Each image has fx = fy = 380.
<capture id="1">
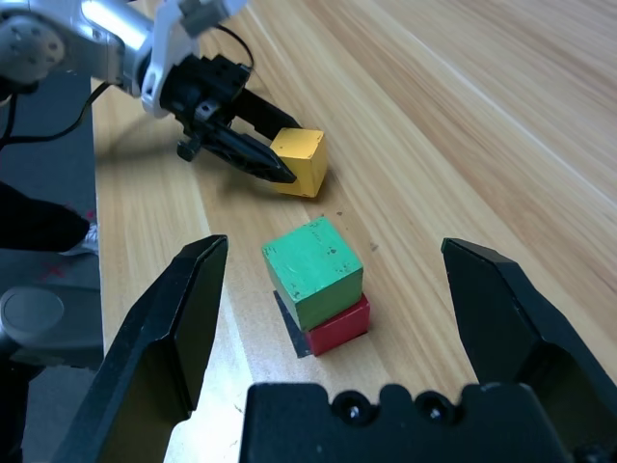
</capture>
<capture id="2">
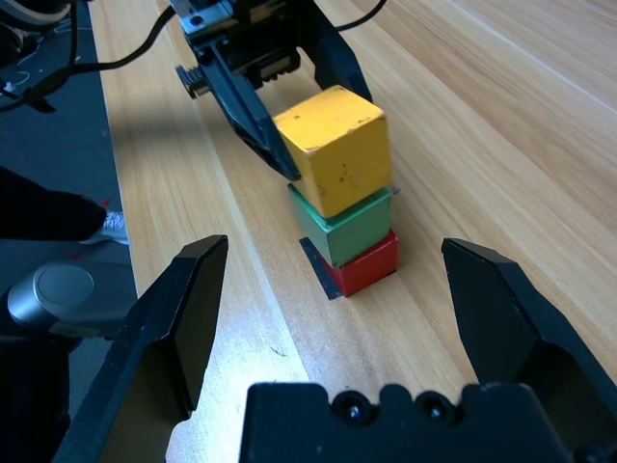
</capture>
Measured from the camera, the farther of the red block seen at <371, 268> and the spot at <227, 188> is the spot at <227, 188>.
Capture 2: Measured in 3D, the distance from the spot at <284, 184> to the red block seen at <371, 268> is 11.5 cm.
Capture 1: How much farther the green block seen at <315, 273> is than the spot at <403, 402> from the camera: 13.5 cm.
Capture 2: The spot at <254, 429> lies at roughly 5.7 cm from the camera.
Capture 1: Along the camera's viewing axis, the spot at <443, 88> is 40.7 cm out.
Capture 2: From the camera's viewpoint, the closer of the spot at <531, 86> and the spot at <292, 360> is the spot at <292, 360>.
